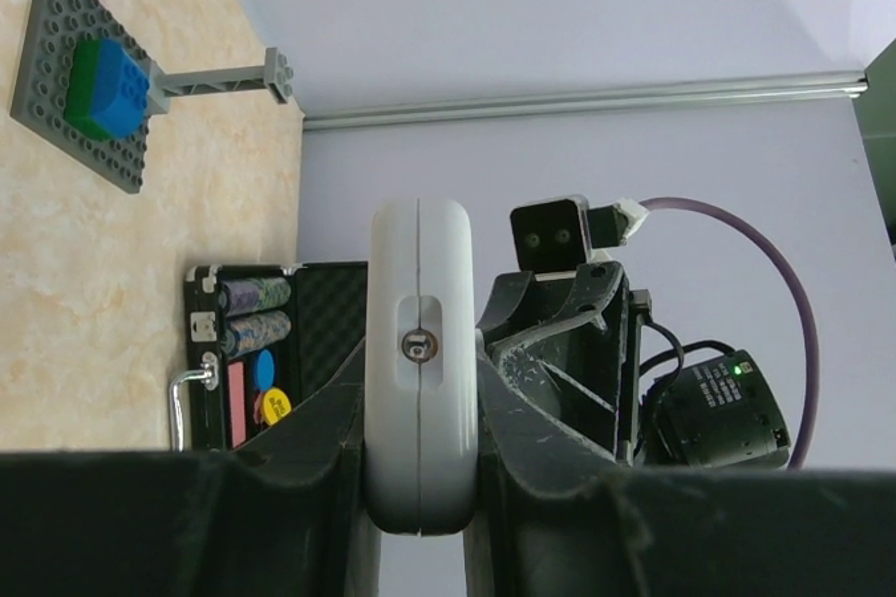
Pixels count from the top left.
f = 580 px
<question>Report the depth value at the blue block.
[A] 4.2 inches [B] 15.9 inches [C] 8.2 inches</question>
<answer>[B]</answer>
